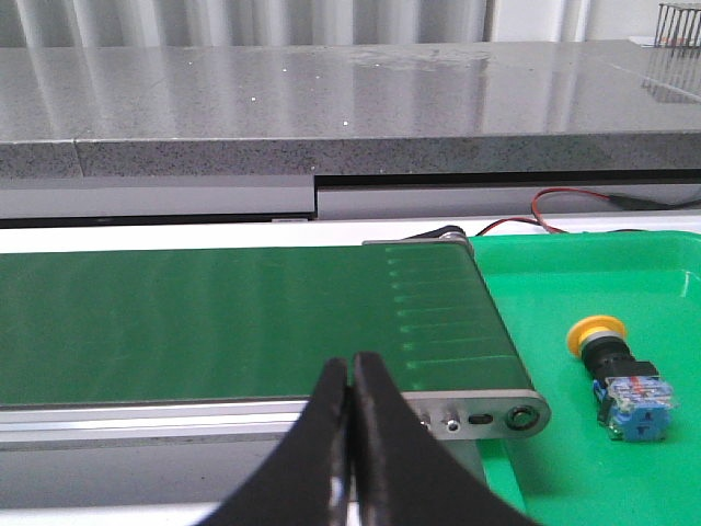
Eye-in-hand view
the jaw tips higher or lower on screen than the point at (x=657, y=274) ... lower
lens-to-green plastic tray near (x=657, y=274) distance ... 47.0 cm
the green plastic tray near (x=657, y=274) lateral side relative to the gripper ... right
